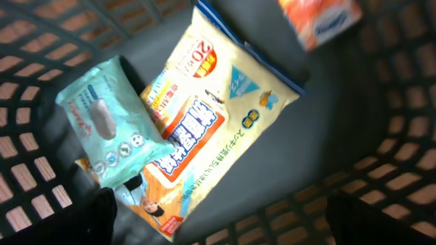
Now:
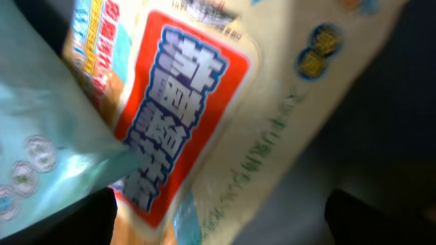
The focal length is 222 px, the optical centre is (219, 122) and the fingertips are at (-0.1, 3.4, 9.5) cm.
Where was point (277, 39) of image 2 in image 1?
[236, 112]
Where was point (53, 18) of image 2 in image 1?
[137, 78]
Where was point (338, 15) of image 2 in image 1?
[259, 107]
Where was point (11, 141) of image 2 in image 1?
[124, 132]
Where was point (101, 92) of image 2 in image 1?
[157, 117]
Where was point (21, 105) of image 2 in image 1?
[130, 119]
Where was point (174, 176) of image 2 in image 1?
[186, 159]
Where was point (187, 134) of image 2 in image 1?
[196, 141]
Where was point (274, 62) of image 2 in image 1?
[234, 120]
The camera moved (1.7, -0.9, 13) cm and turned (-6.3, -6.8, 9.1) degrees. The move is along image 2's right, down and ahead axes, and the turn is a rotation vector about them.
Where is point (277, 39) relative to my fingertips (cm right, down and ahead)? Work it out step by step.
In image 1: (236, 112)
Lens distortion: small
Corrected for the turn = (236, 112) rotated by (6.3, 6.8, -9.1) degrees = (259, 82)
Shift in y = 82 - 39 = 43 px
Pixels from centre = 82 - 122 = -40 px
Depth = (focal length · move down - pixels from centre · move ahead) / shift = (222 · (-0.9) - (-40) · 13) / 43 = (-199.8 - (-520)) / 43 = 320.2 / 43 = 7.4 cm
Right of the camera = (x - centre x) · depth / focal length = (277 - 219) · 7.4 / 222 = 1.9 cm
Down from the camera = (y - centre y) · depth / focal length = (39 - 122) · 7.4 / 222 = -2.8 cm
From the fingertips = (right, down, depth) - fingertips = (1.9, -2.8, 7.4) - (-0.1, 3.4, 9.5) = (2.0, -6.2, -2.1) cm
Would closing now pinch that exact spot? no
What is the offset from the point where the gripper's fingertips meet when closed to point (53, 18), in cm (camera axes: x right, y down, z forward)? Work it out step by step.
In image 1: (137, 78)
Lens distortion: small
Corrected for the turn = (137, 78) rotated by (6.3, 6.8, -9.1) degrees = (156, 66)
Shift in x = 156 - 53 = 103 px
Pixels from centre = 156 - 219 = -63 px
Depth = (focal length · move right - pixels from centre · move ahead) / shift = (222 · 1.7 - (-63) · 13) / 103 = (377.4 - (-819)) / 103 = 1196.4 / 103 = 11.6 cm
Right of the camera ≈ -8.8 cm
Down from the camera ≈ -5.6 cm
From the fingertips = (right, down, depth) - fingertips = (-8.8, -5.6, 11.6) - (-0.1, 3.4, 9.5) = (-8.7, -9.0, 2.1) cm
Would closing now pinch that exact spot? no
